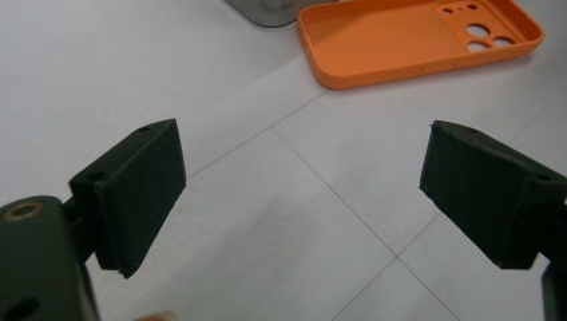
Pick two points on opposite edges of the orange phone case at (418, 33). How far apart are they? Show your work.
Real size ≈ 16.0 cm
Edge pixels: (305, 50), (530, 18)
Apparent size = √((530 - 305)² + (50 - 18)²) = 227 px
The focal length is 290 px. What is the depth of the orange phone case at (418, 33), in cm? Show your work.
Distance from the camera = focal length × real size / apparent size = 290 × 16.0 / 227 = 20.4 cm
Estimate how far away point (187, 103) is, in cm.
17.5
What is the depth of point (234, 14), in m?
0.221
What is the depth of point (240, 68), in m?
0.191
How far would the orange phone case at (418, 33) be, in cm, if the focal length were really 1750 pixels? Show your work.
Distance from the camera = focal length × real size / apparent size = 1750 × 16.0 / 227 = 123.3 cm
